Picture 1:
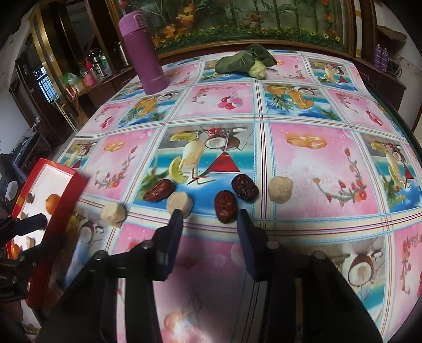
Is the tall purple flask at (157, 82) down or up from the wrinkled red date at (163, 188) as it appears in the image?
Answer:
up
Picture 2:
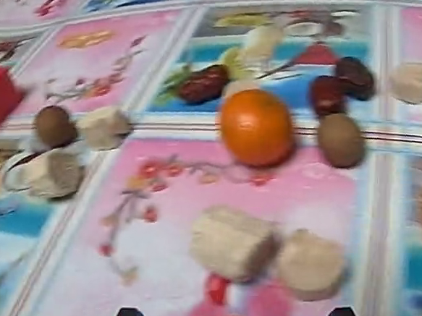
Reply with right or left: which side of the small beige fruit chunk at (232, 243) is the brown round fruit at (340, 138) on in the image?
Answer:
right
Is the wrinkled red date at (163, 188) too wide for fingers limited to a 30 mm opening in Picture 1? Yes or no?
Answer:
no
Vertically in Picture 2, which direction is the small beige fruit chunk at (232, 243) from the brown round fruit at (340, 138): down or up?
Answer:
down
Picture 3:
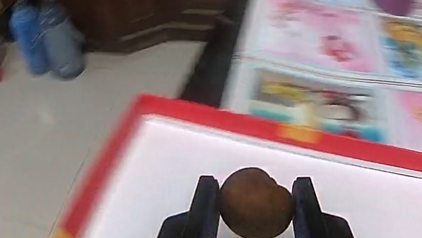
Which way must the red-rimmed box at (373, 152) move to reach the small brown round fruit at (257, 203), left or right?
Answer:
left
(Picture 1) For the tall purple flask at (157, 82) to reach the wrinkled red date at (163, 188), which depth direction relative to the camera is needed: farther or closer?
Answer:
closer
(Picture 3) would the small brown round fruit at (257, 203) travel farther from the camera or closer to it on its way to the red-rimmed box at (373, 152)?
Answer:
farther
